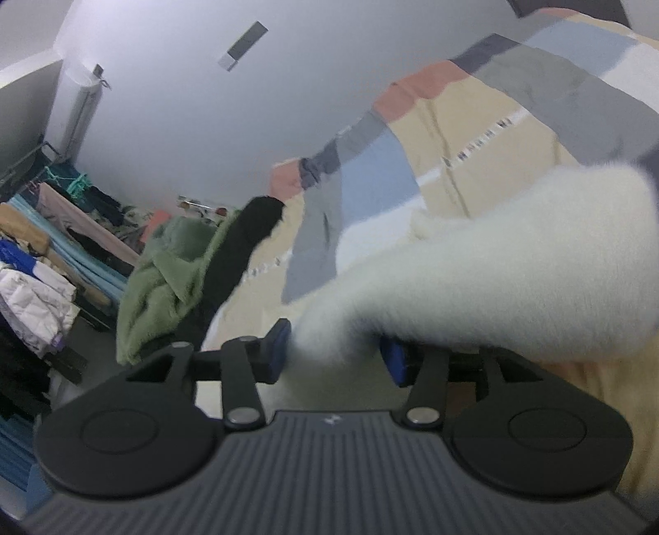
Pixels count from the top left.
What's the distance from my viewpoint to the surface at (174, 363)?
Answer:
about 7.7 centimetres
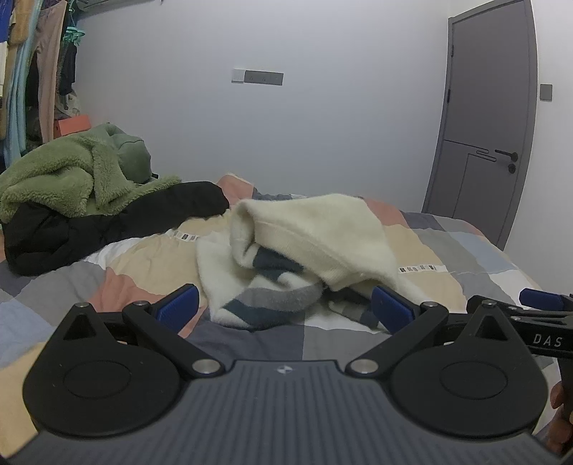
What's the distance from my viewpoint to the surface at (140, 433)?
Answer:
about 3.6 centimetres
